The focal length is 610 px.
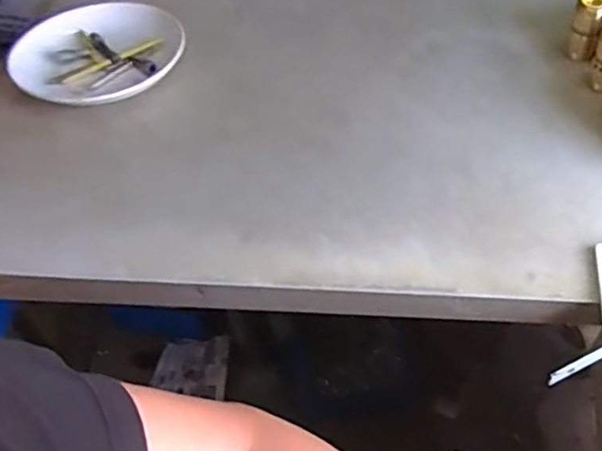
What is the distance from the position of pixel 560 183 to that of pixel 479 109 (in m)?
0.143

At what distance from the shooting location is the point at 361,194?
65.5 cm

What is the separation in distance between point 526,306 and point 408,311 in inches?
4.65

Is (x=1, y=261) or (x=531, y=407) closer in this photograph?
(x=1, y=261)

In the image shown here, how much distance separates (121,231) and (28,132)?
206 millimetres

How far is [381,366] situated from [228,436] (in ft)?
3.217

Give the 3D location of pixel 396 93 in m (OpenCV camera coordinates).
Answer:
(0.118, -0.157, 0.749)

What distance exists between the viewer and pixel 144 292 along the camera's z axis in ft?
2.103

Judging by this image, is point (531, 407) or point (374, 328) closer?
point (531, 407)

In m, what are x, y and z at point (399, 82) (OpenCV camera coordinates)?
(0.123, -0.173, 0.763)

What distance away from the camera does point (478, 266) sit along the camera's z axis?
1.933ft

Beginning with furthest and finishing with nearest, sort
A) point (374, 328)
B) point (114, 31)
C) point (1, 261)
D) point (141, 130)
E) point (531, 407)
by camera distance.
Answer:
point (374, 328), point (531, 407), point (114, 31), point (141, 130), point (1, 261)

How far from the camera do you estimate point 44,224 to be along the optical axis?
679 mm

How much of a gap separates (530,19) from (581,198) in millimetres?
333

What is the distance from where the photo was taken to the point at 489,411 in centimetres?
122.1

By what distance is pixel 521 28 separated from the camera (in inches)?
32.97

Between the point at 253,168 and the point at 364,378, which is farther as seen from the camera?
the point at 364,378

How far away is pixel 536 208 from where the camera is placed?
62.5cm

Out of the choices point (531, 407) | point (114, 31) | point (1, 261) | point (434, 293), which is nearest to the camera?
point (434, 293)

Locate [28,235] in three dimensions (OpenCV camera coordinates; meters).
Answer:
(-0.275, 0.014, 0.673)

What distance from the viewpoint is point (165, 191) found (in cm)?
68.9

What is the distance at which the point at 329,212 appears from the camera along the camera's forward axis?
64.5 cm

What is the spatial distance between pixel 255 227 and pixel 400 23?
38.6 centimetres
